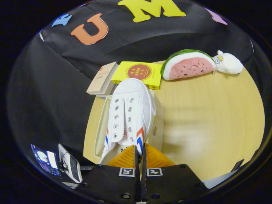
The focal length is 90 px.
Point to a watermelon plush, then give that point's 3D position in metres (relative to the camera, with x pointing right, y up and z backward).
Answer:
(188, 65), at (0.217, 0.178, -0.309)

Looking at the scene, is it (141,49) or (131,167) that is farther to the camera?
(141,49)

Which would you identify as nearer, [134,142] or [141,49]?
[134,142]

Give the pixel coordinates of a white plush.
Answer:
[228,63]

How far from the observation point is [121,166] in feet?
0.236

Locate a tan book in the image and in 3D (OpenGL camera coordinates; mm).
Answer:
(102, 79), at (-198, 150, -491)

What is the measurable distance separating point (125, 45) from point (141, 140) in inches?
24.60

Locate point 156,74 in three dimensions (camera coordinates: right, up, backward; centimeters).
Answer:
(9.8, 15.8, -42.6)

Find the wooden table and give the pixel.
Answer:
(214, 119)

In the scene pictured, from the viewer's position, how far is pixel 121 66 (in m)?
0.475

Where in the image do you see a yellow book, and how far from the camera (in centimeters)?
(140,73), 43.8 centimeters

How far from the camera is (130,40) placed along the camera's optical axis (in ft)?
1.474

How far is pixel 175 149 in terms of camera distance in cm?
27.0

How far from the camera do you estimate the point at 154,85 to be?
41.0 centimetres

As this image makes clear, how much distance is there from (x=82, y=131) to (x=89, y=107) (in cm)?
32.6

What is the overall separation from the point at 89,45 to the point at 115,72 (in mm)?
400

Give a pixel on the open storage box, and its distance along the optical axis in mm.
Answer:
(158, 124), 274 mm

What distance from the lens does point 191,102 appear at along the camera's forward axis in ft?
1.093

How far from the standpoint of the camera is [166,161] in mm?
78

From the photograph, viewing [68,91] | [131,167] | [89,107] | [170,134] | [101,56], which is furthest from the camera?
[89,107]

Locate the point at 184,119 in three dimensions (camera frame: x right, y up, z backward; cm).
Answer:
(18.7, -7.9, -31.6)

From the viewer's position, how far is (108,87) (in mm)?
484

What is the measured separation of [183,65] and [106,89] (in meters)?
0.402
